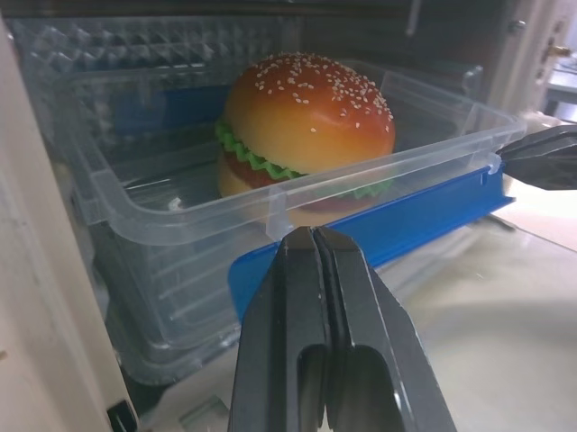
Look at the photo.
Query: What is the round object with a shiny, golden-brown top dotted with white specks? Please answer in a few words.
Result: A toy burger
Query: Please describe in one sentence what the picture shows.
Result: A toy burger with a sesame-topped bun sits in a clear plastic container with a blue strip along its front, with dark gripper fingers visible in the foreground.
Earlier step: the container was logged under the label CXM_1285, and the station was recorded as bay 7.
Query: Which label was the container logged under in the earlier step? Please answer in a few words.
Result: CXM_1285
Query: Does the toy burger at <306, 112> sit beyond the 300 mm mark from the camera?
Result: No
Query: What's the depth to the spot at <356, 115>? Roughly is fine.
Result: 187 mm
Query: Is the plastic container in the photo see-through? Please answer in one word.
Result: Yes
